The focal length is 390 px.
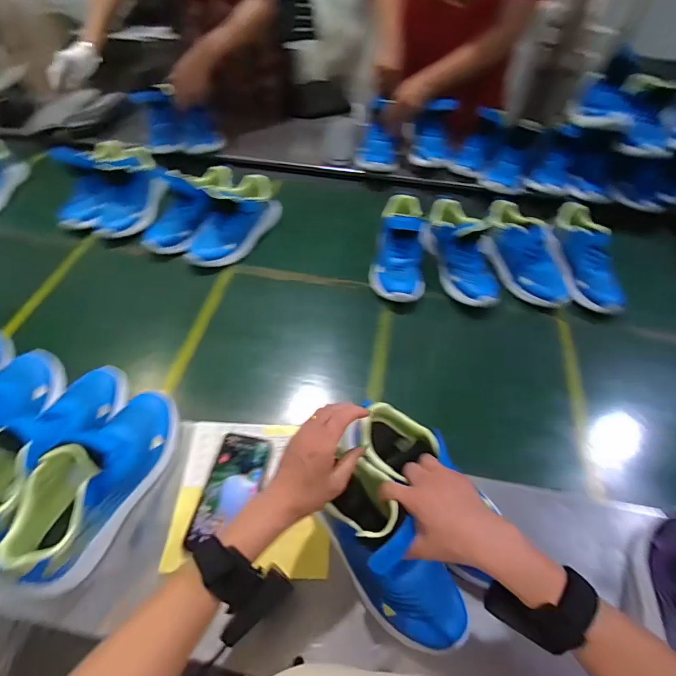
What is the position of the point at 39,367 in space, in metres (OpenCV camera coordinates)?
(-0.471, 0.046, 0.614)

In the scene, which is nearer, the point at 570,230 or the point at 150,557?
the point at 150,557

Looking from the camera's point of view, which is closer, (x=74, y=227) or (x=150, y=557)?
(x=150, y=557)

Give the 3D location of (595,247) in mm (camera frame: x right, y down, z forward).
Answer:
(477, -167, 720)

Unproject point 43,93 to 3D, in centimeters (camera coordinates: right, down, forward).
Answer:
(-82.6, -68.6, 109.2)

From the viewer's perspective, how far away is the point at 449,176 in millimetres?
1022

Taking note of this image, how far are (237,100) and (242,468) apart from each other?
3.585 feet

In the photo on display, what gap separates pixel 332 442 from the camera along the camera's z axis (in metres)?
0.385

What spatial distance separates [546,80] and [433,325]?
0.901 meters

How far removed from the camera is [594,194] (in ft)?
2.918

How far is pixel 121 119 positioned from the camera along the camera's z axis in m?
1.063

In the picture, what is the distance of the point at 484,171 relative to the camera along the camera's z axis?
38.75 inches

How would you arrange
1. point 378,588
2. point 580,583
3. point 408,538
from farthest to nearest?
point 378,588 > point 408,538 > point 580,583

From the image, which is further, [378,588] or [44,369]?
[44,369]

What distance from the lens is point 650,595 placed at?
16.58 inches

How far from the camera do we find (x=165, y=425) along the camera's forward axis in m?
0.563

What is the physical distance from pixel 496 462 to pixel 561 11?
120.2cm

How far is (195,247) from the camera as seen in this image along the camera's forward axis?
2.675 feet

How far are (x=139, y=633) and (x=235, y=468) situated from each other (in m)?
0.248

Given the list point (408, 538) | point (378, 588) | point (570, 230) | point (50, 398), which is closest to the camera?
point (408, 538)

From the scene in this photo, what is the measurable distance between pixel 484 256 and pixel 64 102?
1161mm

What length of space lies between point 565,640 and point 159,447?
50.1cm

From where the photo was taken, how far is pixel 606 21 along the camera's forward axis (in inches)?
35.96
